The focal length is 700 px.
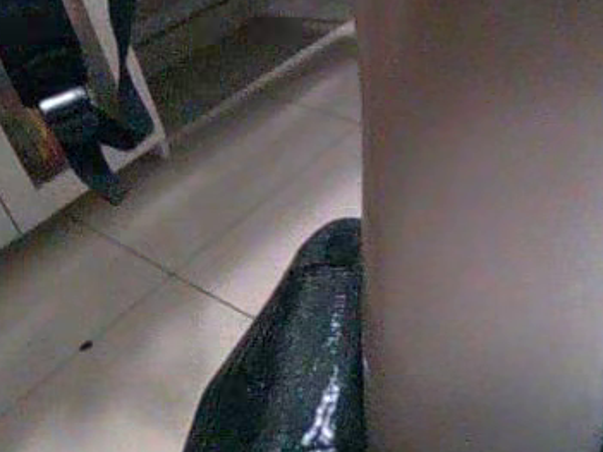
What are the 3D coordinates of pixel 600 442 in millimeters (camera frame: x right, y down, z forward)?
(25, 18, 57)

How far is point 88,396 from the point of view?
3.396 ft

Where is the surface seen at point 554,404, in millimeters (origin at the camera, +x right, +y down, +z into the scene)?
(20, 14, 55)

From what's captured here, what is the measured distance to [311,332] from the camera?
0.065m

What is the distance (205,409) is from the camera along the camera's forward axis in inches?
2.52

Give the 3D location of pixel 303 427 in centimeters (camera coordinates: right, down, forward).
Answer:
(0.0, 1.6, 5.7)

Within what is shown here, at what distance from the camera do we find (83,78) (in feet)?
1.522

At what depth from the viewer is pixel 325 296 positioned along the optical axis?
69 mm

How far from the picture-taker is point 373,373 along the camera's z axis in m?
0.063

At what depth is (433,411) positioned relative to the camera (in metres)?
0.058

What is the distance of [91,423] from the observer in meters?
0.999

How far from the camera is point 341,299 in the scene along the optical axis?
0.225ft
